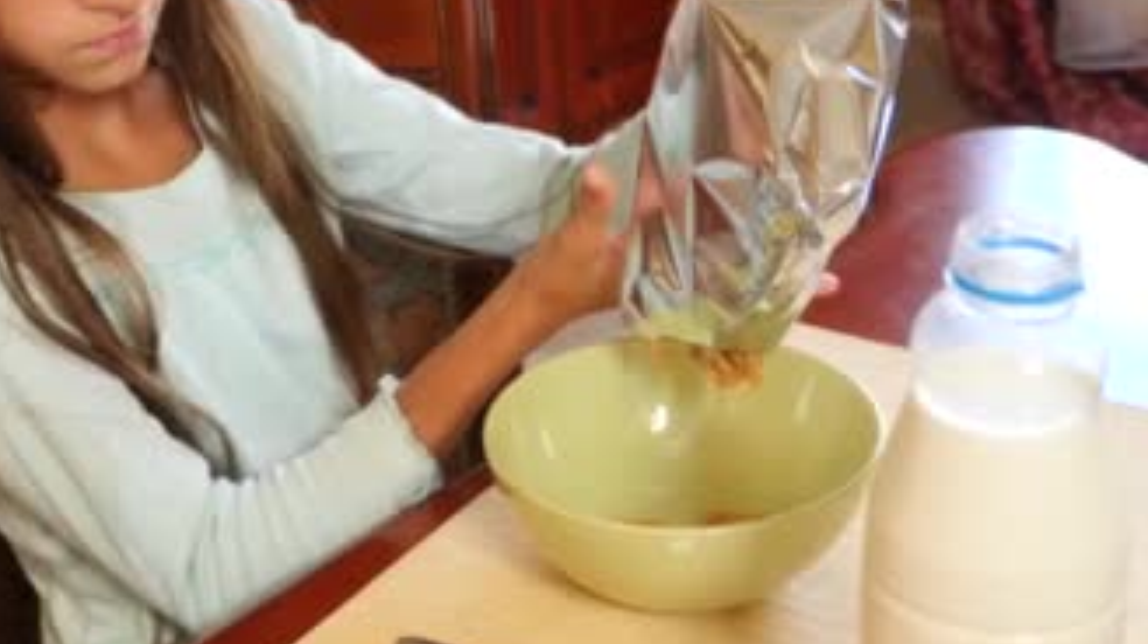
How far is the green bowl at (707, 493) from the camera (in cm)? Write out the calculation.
Endpoints: (482, 443), (879, 443)
True span ≈ 17.1 cm
Span in pixels = 879 - 482 = 397 px
Focal length ≈ 2210 px
Depth = focal length · true span / span in pixels = 2210 · 17.1 / 397 = 95.2 cm
